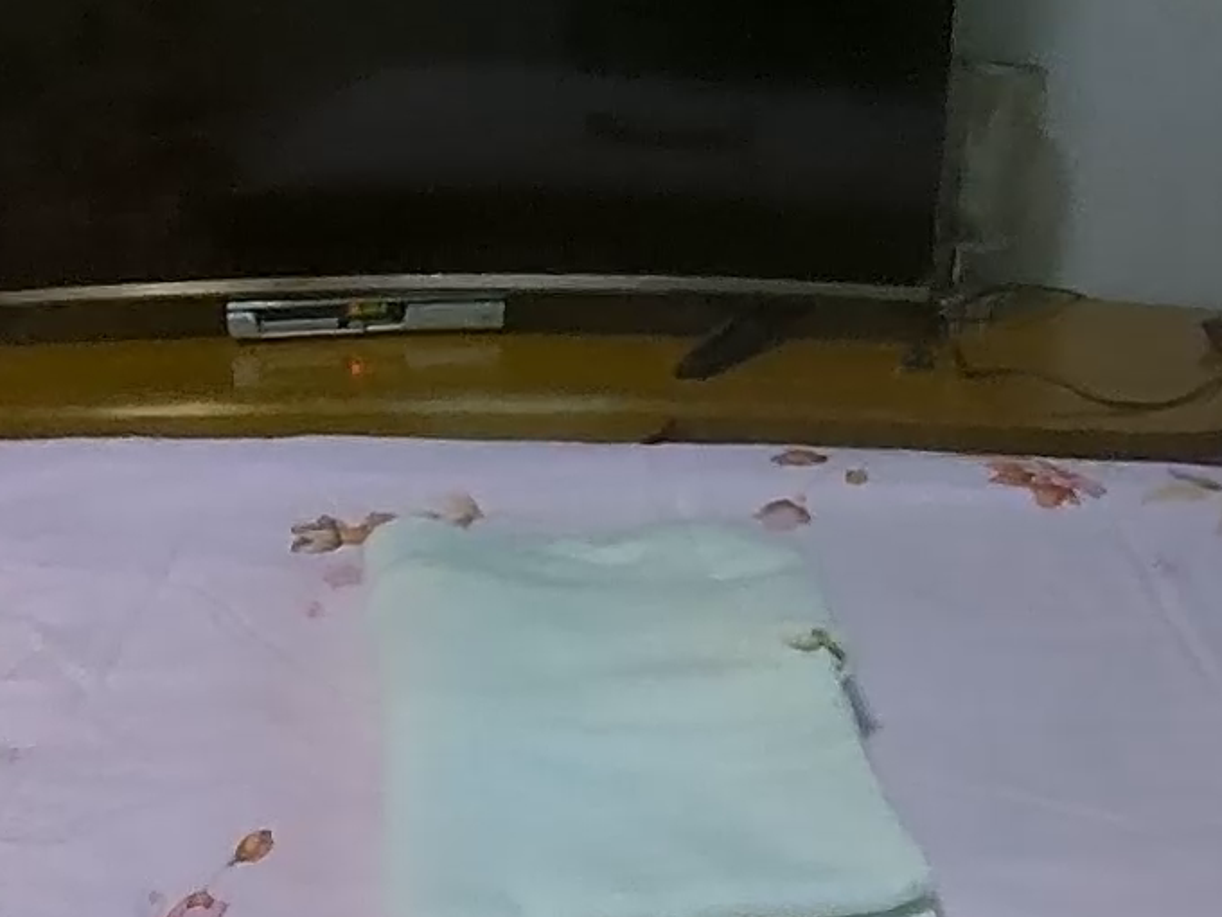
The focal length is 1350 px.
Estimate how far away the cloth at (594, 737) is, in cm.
50.8
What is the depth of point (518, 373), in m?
1.172
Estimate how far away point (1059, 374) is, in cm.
124.0
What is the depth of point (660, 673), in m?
0.537
